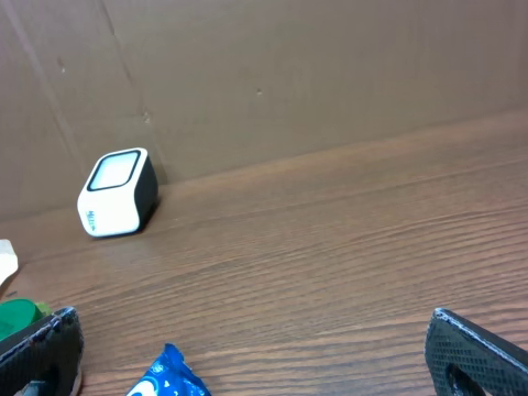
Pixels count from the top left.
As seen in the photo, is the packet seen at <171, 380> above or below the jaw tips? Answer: below
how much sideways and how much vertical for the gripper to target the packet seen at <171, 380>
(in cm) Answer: left 5.7 / down 14.7
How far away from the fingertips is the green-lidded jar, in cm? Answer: 26.2
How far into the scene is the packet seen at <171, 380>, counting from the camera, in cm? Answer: 24.6
